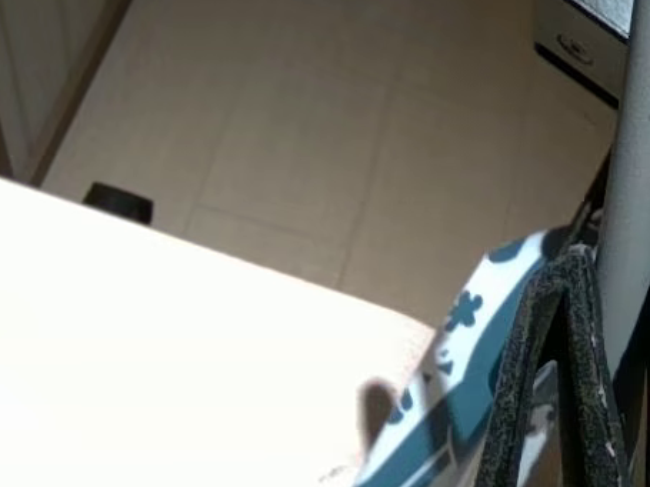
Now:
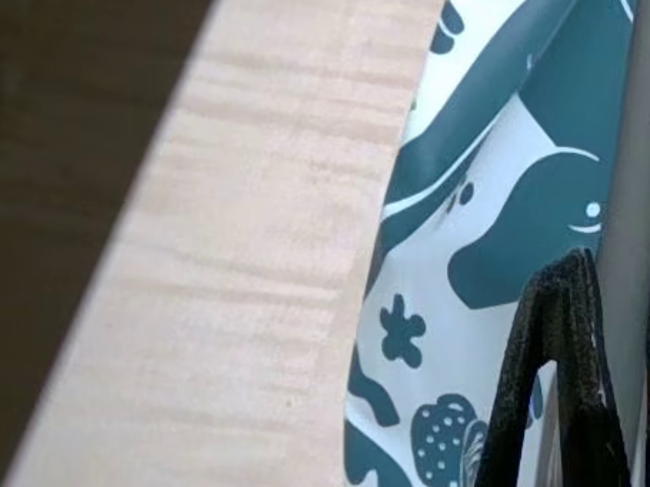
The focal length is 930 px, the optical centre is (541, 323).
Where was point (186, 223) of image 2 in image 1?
out of view
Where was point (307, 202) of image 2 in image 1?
out of view
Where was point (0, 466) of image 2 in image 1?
out of view
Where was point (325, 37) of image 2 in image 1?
out of view
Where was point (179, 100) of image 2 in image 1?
out of view
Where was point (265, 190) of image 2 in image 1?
out of view
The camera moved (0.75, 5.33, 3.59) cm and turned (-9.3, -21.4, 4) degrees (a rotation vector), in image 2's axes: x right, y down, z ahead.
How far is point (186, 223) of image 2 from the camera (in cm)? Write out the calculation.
Same point in image 1: out of view, so can't triangulate
Depth ≈ 29.2 cm
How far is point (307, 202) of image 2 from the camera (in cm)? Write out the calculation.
Same point in image 1: out of view, so can't triangulate
Depth ≈ 29.2 cm
